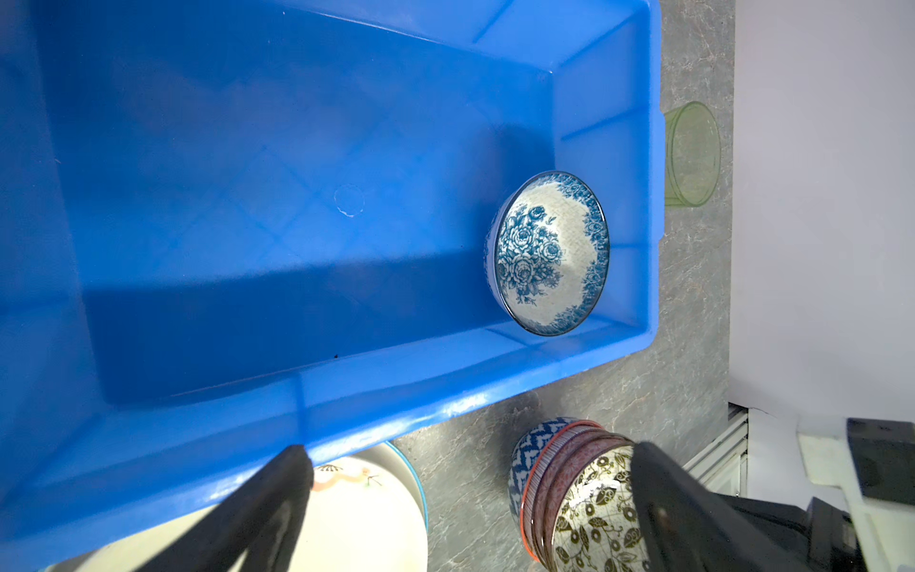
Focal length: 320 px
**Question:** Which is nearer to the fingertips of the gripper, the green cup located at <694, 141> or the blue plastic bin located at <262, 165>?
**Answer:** The blue plastic bin

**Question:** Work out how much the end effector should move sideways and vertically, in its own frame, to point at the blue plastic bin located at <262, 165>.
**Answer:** Left by 12.3 cm; up by 5.8 cm

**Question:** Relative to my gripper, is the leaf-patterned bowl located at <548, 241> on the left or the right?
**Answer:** Right

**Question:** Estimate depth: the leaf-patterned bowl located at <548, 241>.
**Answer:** 29.3 cm

